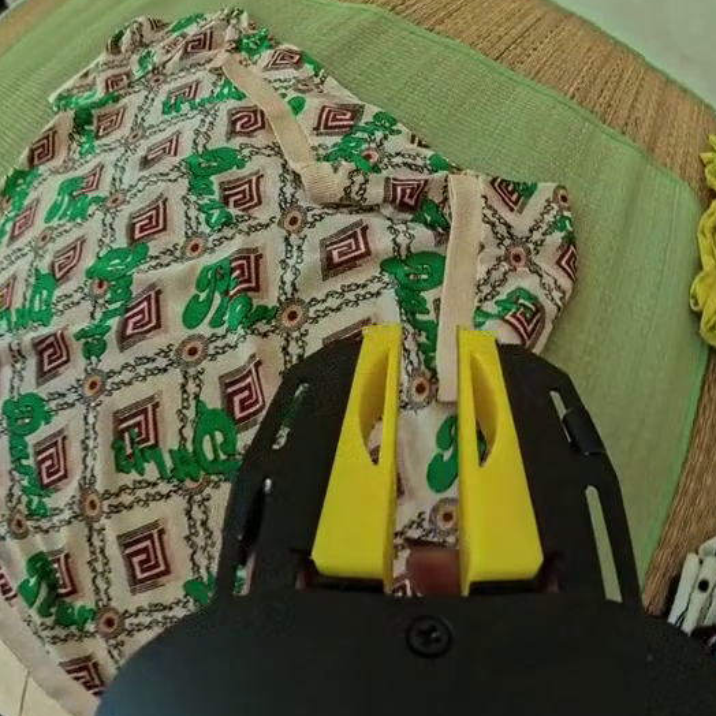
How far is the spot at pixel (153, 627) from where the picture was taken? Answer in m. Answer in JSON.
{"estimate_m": 0.19}

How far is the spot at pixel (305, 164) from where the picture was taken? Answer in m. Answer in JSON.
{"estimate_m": 0.27}

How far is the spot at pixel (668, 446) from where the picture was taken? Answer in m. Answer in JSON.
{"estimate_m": 0.22}

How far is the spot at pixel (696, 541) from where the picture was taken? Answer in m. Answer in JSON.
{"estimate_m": 0.21}

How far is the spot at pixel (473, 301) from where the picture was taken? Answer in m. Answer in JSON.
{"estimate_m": 0.25}

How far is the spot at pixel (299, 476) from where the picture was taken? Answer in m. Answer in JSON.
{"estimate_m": 0.08}

